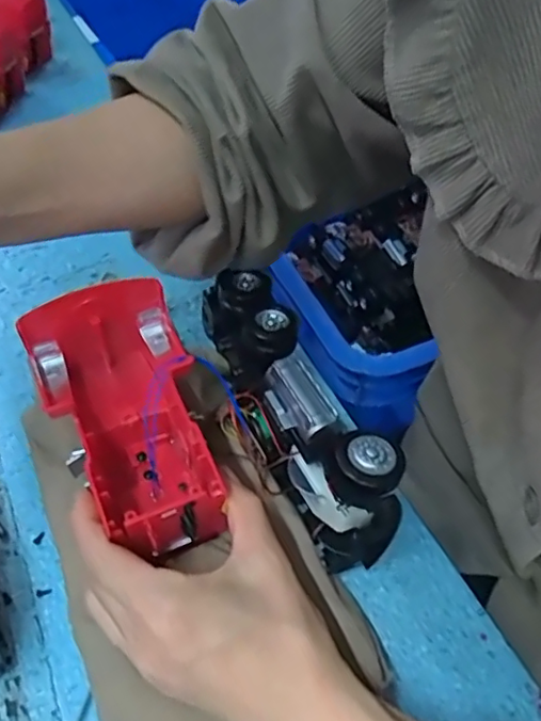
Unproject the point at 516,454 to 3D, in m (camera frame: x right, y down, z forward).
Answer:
(0.114, 0.045, 0.291)

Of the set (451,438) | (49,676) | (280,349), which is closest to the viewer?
(49,676)

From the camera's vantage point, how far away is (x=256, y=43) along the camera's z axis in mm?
290

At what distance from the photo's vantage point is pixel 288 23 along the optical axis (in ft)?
0.91

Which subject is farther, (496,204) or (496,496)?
(496,496)

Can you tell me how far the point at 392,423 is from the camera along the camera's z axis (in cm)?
51.5

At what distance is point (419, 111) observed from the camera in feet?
0.77

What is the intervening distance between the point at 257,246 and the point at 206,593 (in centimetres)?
18.7

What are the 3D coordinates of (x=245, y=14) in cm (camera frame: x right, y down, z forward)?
(-1.2, -15.9, 28.8)

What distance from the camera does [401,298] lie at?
2.668 ft

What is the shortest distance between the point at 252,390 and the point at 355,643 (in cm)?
14.2

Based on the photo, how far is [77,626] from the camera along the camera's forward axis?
0.956 feet

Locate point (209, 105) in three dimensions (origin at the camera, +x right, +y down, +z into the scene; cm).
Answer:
(-3.0, -12.1, 29.5)

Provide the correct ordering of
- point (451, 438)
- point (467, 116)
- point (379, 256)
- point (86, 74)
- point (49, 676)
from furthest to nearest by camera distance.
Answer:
point (379, 256) > point (86, 74) > point (451, 438) > point (49, 676) > point (467, 116)

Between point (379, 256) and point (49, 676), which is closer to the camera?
point (49, 676)

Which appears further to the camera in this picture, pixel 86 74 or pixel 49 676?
pixel 86 74

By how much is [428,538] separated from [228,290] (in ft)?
0.62

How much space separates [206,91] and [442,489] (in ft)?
0.95

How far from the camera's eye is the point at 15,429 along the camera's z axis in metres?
0.40

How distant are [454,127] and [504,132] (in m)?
0.02

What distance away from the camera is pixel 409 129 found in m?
0.24

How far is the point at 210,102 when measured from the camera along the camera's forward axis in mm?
296

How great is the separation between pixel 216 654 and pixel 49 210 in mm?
197
